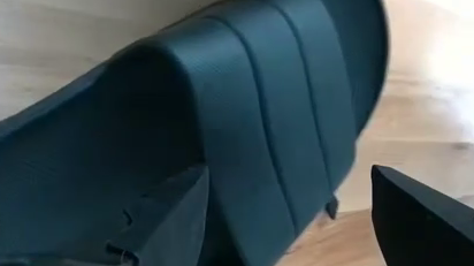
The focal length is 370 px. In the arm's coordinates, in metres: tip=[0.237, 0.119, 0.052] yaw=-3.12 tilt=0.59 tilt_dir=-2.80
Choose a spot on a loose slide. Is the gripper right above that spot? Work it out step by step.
Loose slide: at (270, 115)
Spot straight below the gripper: (264, 168)
Gap right in the picture ≈ 0.002 m
Gap up in the picture ≈ 0.017 m
Picture right, in the arm's axes = (cos(yaw), sin(yaw)) = (cos(-3.12), sin(-3.12)) = (-1.000, -0.022)
Picture up, in the arm's axes = (-sin(yaw), cos(yaw)) = (0.022, -1.000)
Move = gap right · picture right + gap up · picture up = 0.002 · (-1.000, -0.022) + 0.017 · (0.022, -1.000) = (-0.002, -0.017) m
Target = tip + move = (0.237, 0.119) + (-0.002, -0.017) = (0.235, 0.102) m
Distance to move = √((-0.002)² + (-0.017)²) = 0.017 m
Lined up (within 0.02 m)? 0.017 < 0.02, so yes
